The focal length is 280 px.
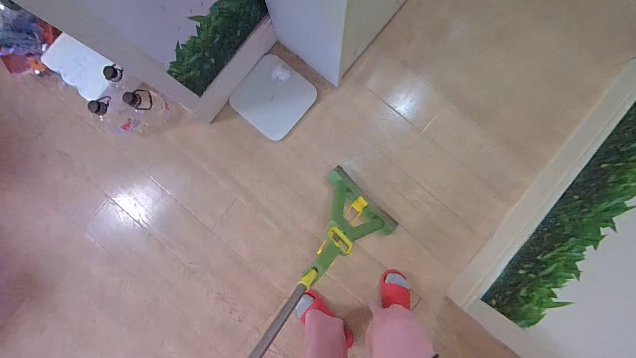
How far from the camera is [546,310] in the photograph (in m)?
0.70

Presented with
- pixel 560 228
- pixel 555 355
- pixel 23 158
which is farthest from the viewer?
pixel 23 158

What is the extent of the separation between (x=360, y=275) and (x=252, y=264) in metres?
0.42

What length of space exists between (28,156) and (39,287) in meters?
0.51

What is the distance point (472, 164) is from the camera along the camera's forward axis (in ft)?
3.58

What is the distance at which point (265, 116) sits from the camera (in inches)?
43.11

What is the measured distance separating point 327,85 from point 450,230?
741 mm

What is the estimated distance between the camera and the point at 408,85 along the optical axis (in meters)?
1.10

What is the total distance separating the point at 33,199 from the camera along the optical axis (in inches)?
39.88

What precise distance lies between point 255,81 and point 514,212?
108.7 cm

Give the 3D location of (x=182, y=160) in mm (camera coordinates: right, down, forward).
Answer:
(-540, -72, 1110)

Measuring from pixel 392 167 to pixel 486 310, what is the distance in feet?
1.84

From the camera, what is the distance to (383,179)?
111.2 centimetres

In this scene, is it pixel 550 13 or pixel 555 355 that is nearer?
pixel 555 355

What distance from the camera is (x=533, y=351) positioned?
26.69 inches

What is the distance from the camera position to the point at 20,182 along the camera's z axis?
40.03 inches

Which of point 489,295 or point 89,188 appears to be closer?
point 489,295

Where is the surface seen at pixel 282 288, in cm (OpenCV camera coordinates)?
(-13.6, 42.2, 107.4)

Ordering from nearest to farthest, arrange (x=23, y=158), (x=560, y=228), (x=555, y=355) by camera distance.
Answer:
(x=555, y=355) → (x=560, y=228) → (x=23, y=158)

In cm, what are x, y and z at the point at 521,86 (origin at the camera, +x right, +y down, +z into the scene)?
(78.9, -35.9, 107.9)

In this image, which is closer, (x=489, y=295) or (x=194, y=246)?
(x=489, y=295)

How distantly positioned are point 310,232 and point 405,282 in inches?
15.76

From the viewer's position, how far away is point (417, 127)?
1101 mm
